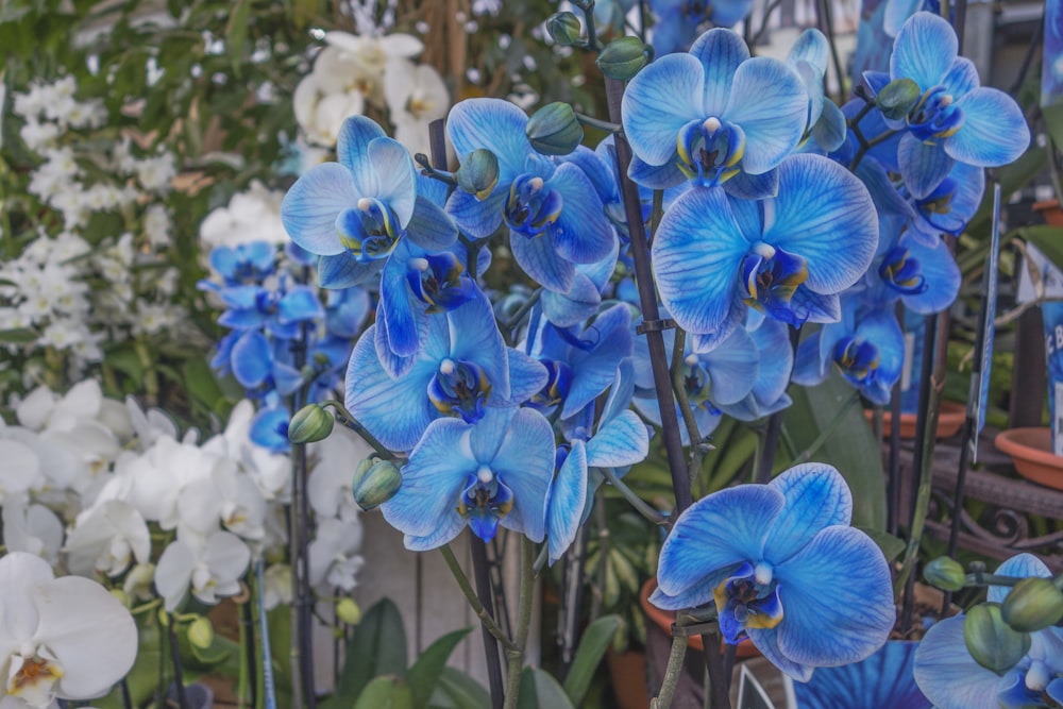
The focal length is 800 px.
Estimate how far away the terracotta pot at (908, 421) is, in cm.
76.7
